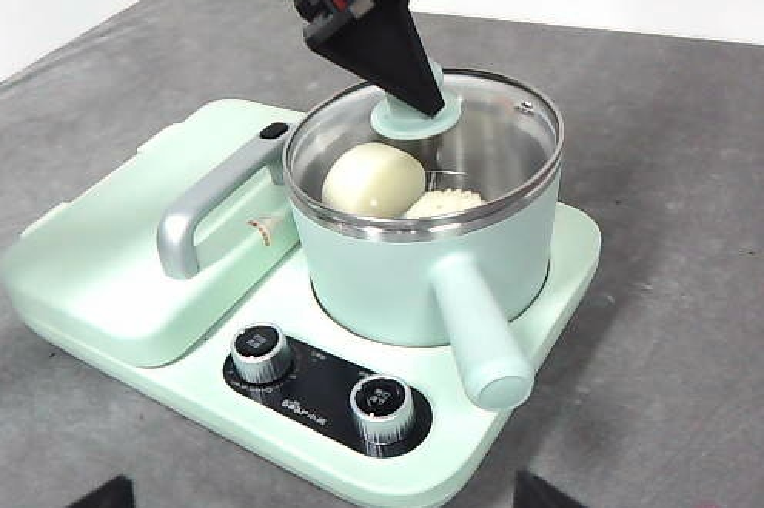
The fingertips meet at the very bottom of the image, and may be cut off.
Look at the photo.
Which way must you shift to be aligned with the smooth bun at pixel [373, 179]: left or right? right
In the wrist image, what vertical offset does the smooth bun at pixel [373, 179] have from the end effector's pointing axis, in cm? up 0.6 centimetres
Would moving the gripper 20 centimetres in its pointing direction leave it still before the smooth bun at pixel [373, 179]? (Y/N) Y
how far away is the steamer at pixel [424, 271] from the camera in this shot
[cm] 36.1 centimetres
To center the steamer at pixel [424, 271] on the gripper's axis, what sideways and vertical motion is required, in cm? right 5.4 centimetres, down 3.0 centimetres
